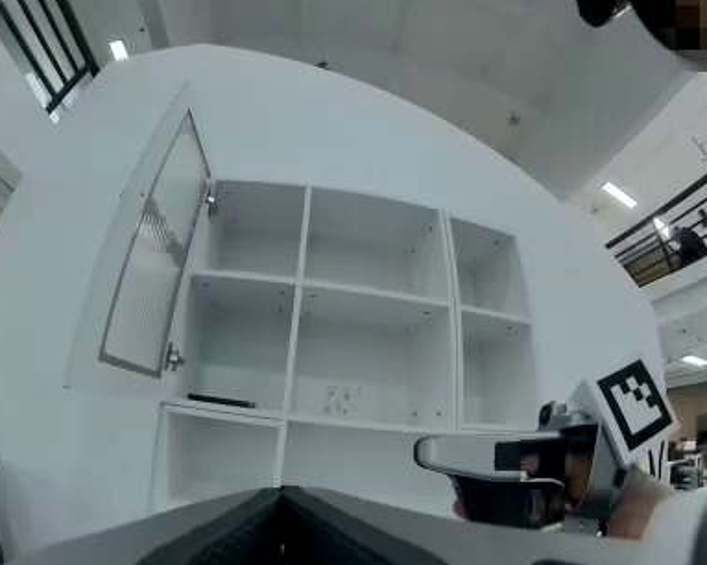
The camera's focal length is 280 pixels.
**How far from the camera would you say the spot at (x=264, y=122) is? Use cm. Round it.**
I'd say 127 centimeters.

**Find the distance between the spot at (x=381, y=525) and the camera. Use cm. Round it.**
Close to 7 centimeters.

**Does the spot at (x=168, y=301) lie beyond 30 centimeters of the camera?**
Yes.

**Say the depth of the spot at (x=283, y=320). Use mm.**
The depth is 841 millimeters.

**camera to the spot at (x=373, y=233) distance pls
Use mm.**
I'd estimate 988 millimeters.

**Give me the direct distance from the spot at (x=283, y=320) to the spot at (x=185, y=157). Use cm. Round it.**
About 53 centimeters apart.

